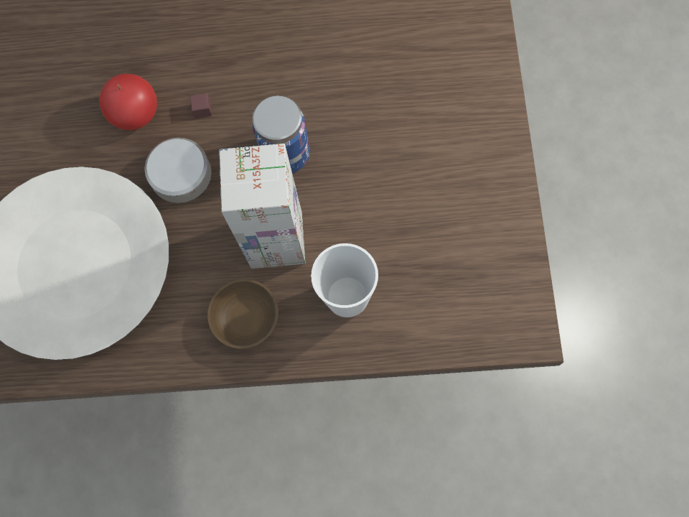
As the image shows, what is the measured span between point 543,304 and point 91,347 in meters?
0.58

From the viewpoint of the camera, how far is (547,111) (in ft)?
6.80

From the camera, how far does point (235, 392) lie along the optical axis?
1.88m

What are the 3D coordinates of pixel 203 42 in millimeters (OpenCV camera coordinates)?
(-206, -317, 1143)

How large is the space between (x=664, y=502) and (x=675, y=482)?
53 mm

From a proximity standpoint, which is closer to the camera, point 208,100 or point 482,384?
point 208,100

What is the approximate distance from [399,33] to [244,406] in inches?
41.35

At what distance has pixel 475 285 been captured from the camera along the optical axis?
1.02 m

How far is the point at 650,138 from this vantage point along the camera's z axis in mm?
2037

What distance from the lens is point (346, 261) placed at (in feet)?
3.21

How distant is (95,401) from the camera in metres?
1.89

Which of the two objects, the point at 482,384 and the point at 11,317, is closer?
the point at 11,317

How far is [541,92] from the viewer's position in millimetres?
2088

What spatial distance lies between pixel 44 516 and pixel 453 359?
1.26m

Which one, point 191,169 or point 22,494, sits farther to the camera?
point 22,494

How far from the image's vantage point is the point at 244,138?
109.4cm

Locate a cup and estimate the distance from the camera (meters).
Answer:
(344,278), 1.024 meters

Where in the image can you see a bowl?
[242, 314]

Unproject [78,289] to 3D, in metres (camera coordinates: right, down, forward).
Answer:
(-0.351, 0.041, 1.033)
